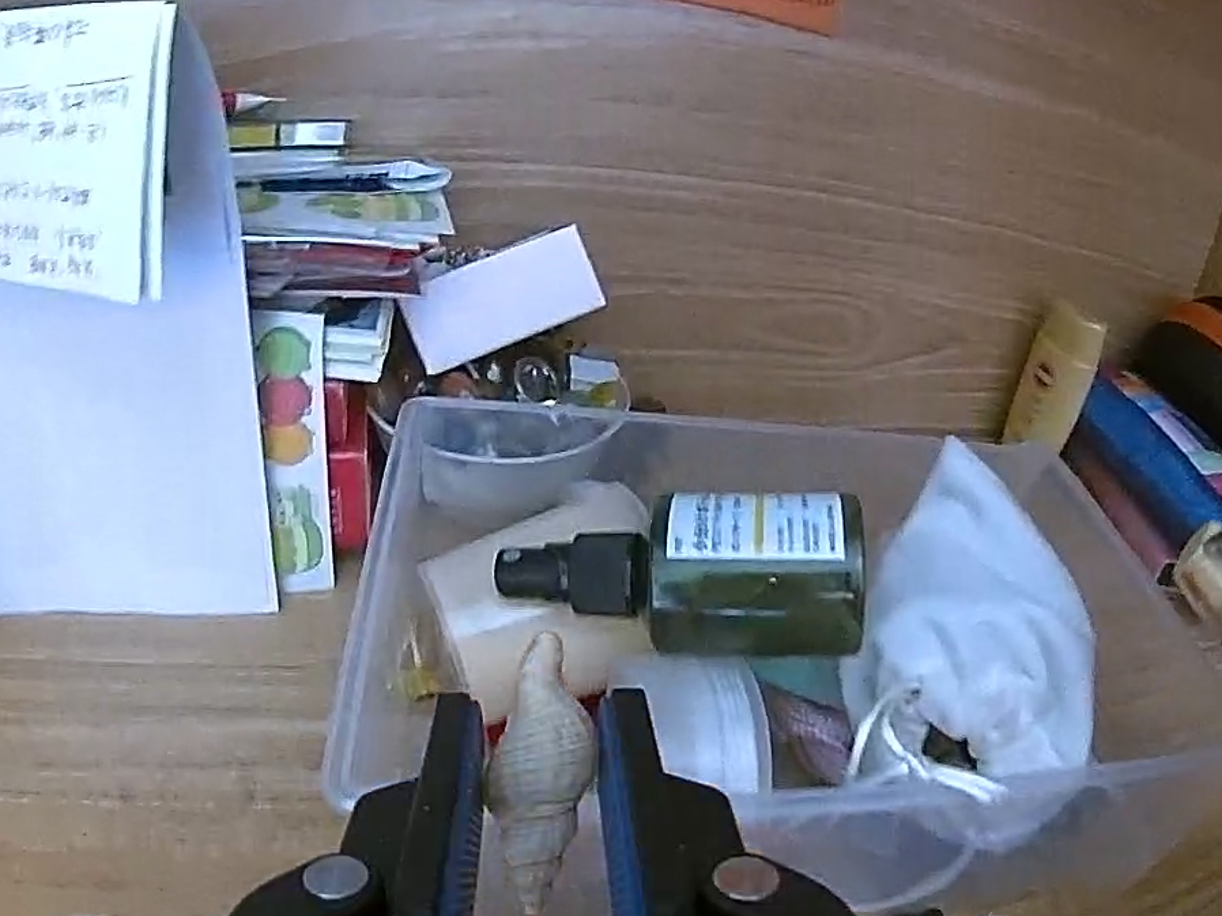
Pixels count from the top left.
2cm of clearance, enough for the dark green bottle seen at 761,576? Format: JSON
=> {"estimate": false}
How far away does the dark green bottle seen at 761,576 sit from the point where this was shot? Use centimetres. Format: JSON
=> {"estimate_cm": 18.7}
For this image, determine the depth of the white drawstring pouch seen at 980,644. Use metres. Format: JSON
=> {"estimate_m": 0.187}
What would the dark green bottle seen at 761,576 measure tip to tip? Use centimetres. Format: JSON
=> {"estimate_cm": 9.4}
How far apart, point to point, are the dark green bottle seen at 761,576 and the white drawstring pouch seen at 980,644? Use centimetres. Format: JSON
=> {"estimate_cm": 6.2}
